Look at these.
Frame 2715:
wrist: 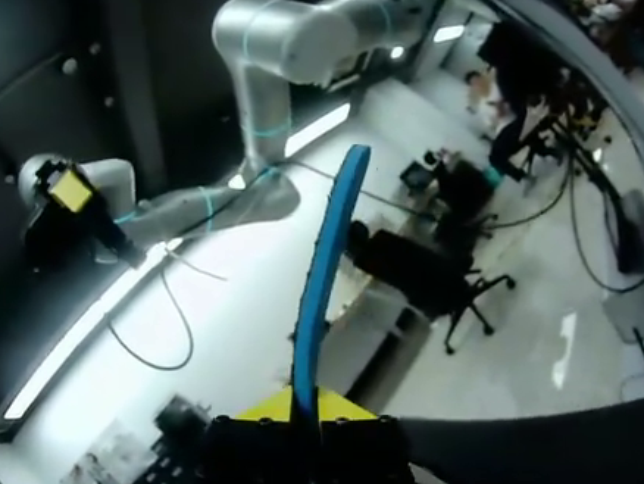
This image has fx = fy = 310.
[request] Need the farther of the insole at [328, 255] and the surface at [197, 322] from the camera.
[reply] surface at [197, 322]
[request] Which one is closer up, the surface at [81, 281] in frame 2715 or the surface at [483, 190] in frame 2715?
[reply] surface at [81, 281] in frame 2715
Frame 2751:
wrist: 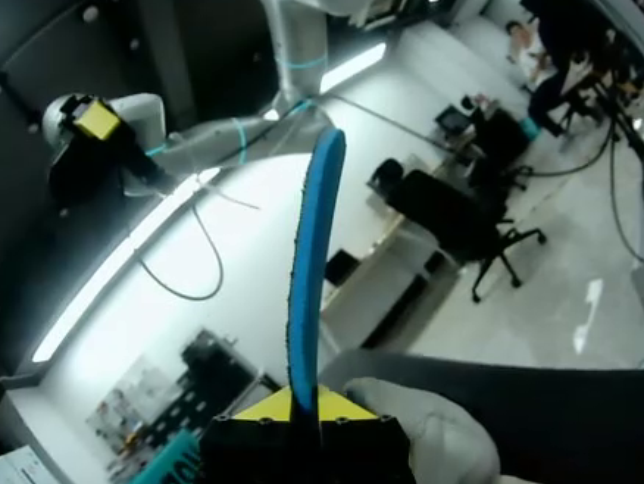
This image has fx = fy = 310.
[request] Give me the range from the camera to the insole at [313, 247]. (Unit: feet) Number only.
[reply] 0.3
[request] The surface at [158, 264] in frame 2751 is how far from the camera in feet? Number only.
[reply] 9.8
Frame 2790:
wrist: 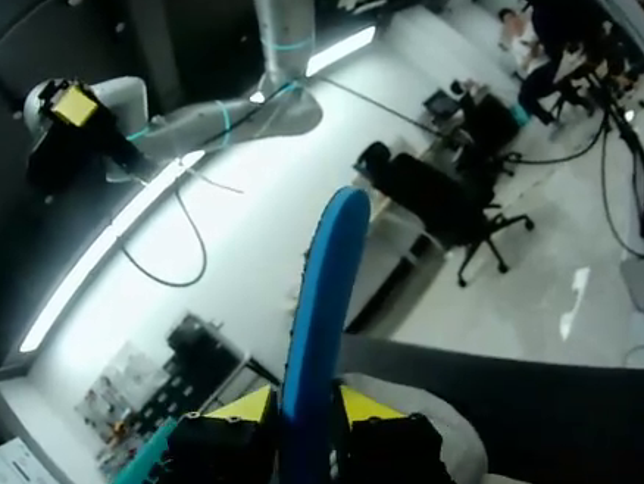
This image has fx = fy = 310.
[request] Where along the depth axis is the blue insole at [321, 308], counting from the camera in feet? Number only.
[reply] 0.3
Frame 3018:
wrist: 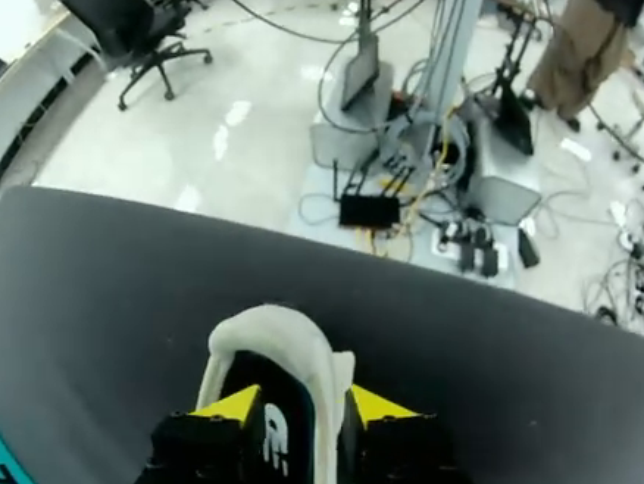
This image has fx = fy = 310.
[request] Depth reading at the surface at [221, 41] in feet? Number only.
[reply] 5.9
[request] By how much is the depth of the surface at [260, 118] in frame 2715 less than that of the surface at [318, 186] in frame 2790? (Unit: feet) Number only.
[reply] 9.1
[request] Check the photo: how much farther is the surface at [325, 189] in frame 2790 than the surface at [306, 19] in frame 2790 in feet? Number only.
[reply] 9.4
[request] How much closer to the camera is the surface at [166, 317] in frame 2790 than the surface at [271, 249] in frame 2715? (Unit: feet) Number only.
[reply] 2.5
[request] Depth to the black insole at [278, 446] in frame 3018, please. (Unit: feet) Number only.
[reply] 0.4
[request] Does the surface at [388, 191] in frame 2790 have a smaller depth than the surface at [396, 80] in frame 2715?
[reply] Yes
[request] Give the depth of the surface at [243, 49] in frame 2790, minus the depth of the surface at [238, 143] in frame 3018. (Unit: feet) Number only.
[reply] 6.1
